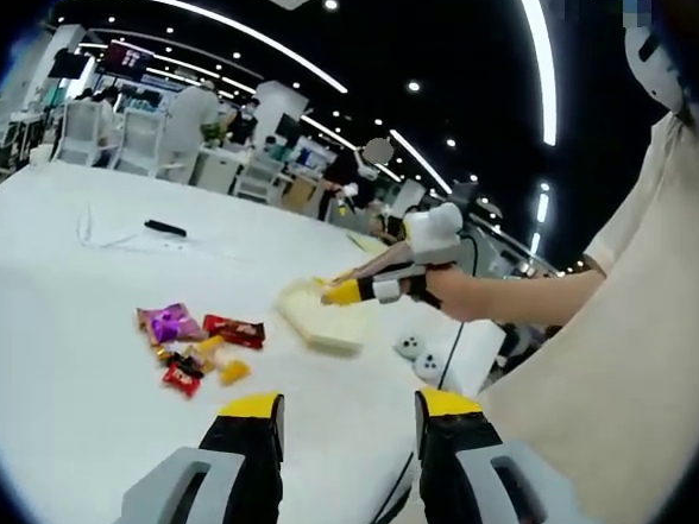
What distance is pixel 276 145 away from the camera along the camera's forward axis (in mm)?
3545

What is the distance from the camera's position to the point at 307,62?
10.145ft

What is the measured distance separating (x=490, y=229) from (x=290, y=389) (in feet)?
19.61

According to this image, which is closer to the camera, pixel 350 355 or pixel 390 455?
pixel 390 455

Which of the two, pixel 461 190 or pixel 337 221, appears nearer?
pixel 337 221

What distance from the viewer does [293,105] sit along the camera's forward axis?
16.056 feet

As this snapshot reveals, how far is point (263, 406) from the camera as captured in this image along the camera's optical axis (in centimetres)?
8.2

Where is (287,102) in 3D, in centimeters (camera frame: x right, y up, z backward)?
(-139.3, 365.9, -480.6)

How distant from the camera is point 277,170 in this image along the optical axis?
2.99 metres

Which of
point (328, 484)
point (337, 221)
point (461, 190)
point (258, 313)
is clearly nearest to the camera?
point (328, 484)

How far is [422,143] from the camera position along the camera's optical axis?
4951 millimetres

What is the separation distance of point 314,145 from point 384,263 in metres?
5.66

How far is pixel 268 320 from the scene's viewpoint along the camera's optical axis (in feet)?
1.43

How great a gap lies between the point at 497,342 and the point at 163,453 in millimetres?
1364

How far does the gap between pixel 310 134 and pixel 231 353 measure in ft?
19.50

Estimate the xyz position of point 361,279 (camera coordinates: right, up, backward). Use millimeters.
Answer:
(16, -23, -331)

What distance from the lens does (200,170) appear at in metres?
2.33

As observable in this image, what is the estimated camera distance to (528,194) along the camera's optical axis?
3.94 meters

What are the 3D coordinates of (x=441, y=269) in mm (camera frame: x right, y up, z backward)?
(119, -8, -311)

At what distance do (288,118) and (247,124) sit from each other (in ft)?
2.23

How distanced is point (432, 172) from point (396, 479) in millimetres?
5747

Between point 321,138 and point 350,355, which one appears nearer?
point 350,355

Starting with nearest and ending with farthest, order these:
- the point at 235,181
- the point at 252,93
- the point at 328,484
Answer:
the point at 328,484
the point at 235,181
the point at 252,93
